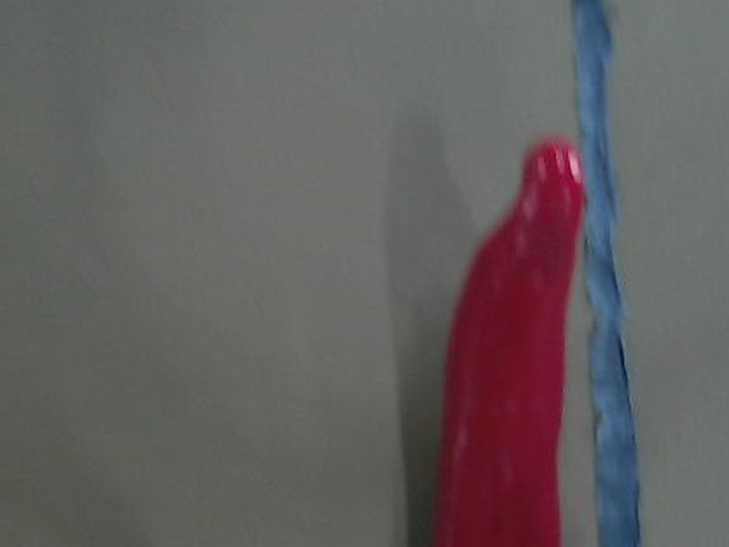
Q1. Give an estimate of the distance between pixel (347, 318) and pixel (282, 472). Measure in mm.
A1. approx 37mm

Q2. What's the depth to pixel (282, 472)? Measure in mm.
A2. Somewhere near 177mm.

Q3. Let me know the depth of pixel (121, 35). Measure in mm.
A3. Approximately 186mm.

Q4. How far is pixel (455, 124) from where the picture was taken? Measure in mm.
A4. 185mm or so.

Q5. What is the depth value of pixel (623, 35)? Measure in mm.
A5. Approximately 189mm.

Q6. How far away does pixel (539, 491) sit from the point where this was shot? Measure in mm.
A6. 170mm or so.

